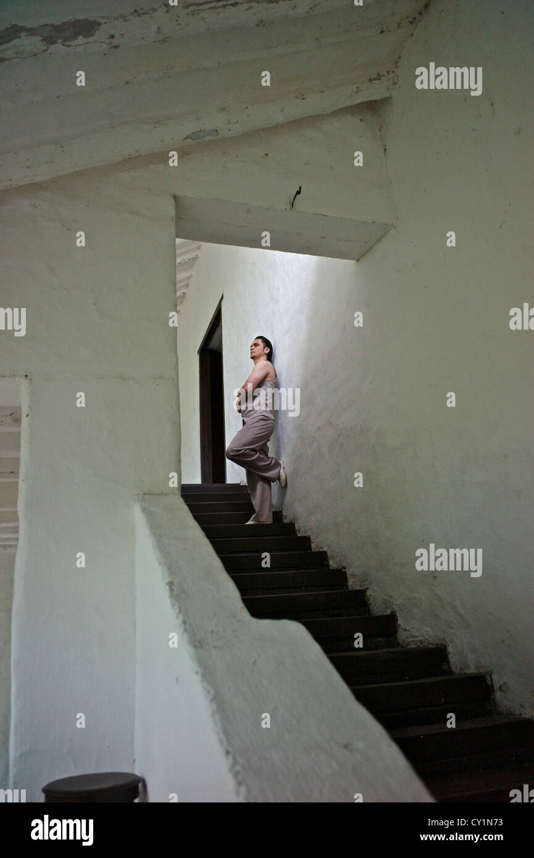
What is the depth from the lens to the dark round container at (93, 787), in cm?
253.1
